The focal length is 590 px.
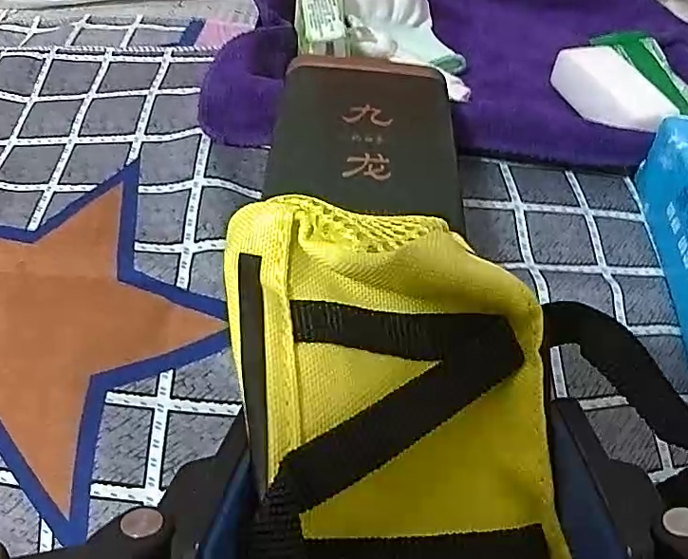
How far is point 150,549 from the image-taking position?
0.074 meters

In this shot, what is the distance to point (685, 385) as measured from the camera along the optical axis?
0.248 meters

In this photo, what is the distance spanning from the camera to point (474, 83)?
0.361 metres

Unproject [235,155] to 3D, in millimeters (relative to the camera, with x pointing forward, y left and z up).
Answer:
(307, 59, 66)

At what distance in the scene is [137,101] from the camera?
0.329 m

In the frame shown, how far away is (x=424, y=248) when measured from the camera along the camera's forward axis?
0.384ft

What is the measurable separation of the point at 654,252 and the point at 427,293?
0.787 feet

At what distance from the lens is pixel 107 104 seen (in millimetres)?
327

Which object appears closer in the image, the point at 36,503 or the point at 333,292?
the point at 333,292

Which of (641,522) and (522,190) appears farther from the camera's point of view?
(522,190)

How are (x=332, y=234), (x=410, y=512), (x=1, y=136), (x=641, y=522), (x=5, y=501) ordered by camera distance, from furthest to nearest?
1. (x=1, y=136)
2. (x=5, y=501)
3. (x=332, y=234)
4. (x=410, y=512)
5. (x=641, y=522)

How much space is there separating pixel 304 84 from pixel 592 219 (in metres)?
0.175

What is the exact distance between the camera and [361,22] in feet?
1.176

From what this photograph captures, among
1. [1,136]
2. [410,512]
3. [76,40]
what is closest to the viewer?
[410,512]

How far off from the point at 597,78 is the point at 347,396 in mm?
318

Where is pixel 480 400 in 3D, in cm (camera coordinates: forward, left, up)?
(10.9, -2.6, -2.3)

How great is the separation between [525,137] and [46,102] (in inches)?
11.63

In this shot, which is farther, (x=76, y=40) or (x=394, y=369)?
(x=76, y=40)

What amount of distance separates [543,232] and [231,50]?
197 millimetres

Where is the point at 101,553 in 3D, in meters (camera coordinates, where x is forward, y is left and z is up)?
(0.072, 0.036, -0.039)

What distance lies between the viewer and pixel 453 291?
0.117 meters

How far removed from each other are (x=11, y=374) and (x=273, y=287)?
0.175 m

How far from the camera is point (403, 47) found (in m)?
0.365
